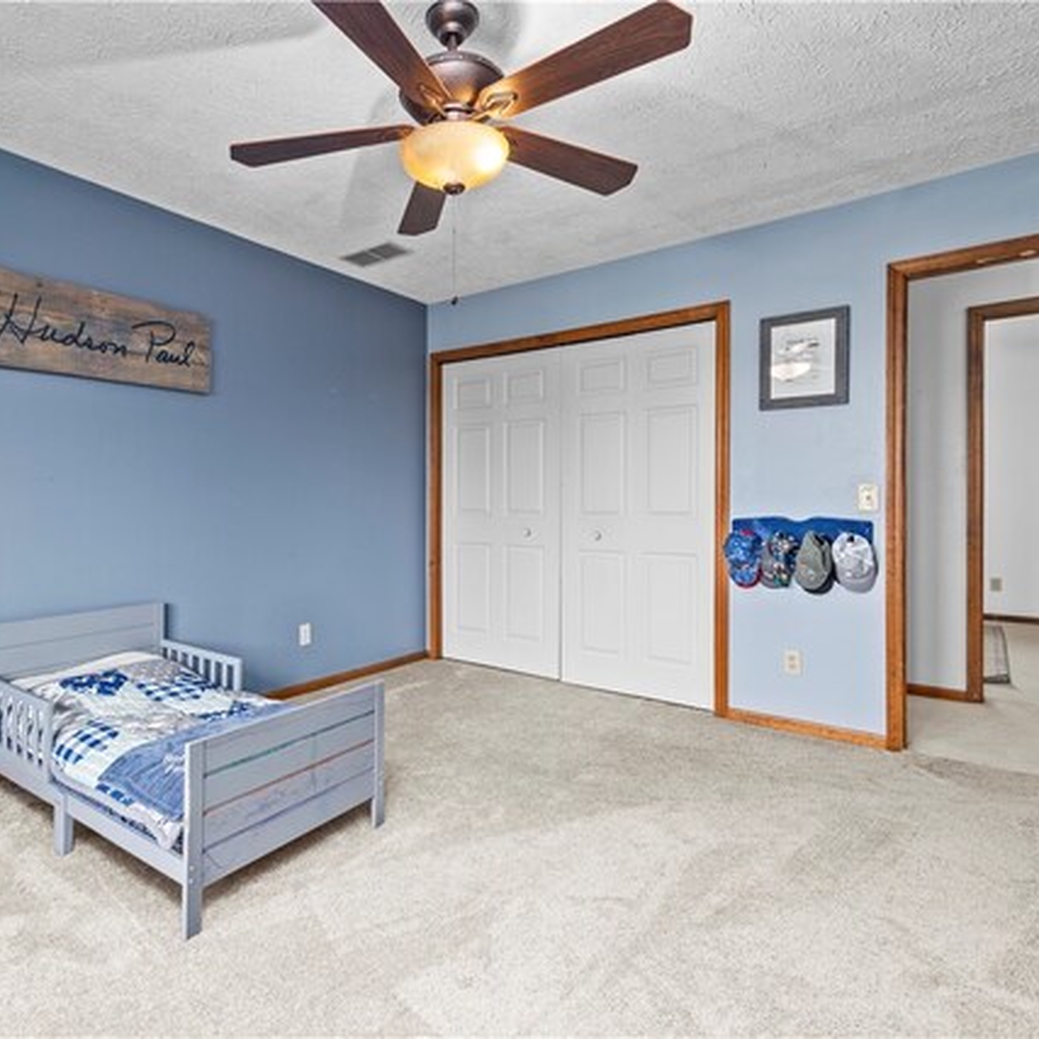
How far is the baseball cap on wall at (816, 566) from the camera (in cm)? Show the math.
Edges: (811, 531), (811, 594)
True size ≈ 29.1 cm
Apparent size = 594 - 531 = 63 px
Focal length ≈ 700 px
Depth = focal length * true size / apparent size = 700 * 29.1 / 63 = 323.3 cm
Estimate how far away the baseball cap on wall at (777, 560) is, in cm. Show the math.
Edges: (783, 531), (774, 589)
True size ≈ 27.8 cm
Apparent size = sqrt((783 - 774)^2 + (589 - 531)^2) = 59 px
Depth = focal length * true size / apparent size = 700 * 27.8 / 59 = 329.8 cm
